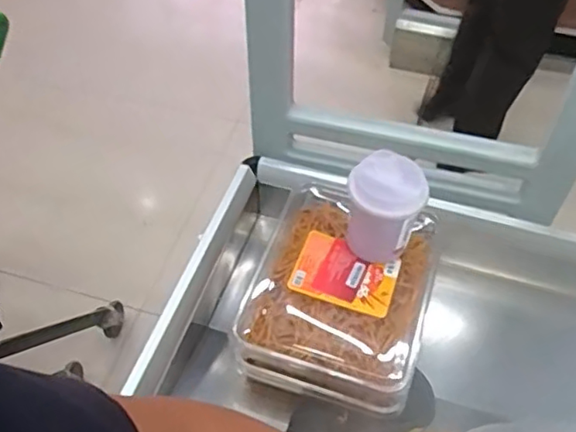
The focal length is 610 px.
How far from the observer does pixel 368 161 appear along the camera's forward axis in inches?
27.67

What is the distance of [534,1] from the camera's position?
172.4 cm

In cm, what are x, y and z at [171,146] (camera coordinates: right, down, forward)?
(-41.0, -24.3, 213.8)

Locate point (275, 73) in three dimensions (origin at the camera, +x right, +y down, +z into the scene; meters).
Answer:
(-0.017, -0.183, 0.787)

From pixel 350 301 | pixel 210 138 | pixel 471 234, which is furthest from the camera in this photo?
pixel 210 138

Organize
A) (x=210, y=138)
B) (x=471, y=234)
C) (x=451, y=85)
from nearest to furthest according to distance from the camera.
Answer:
(x=471, y=234)
(x=451, y=85)
(x=210, y=138)

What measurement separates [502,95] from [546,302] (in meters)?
1.180

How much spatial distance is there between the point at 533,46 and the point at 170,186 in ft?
4.039

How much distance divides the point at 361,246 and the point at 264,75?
25.5 cm

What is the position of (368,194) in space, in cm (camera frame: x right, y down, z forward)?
(9.0, -2.4, 68.2)

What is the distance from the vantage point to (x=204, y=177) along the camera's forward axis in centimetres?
213.6

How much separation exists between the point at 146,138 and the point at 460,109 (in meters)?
1.057

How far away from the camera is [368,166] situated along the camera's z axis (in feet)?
2.285

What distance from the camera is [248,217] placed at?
0.925 metres

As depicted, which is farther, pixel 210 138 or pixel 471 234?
pixel 210 138

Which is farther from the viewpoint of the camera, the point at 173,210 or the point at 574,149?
the point at 173,210

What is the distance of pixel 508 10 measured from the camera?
1.765m

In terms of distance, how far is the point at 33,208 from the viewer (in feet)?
6.338

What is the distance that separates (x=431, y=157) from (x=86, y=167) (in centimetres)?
148.8

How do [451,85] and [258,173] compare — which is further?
[451,85]

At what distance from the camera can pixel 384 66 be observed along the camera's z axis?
7.916 ft

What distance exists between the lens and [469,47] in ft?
6.157

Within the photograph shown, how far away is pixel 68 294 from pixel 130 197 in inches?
17.78
